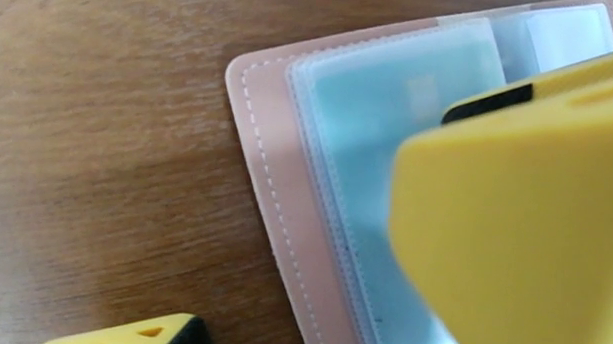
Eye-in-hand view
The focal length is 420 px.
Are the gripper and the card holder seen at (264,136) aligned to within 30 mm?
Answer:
No.
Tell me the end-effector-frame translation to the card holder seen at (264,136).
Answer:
Left 21 mm, then up 38 mm, then forward 24 mm.
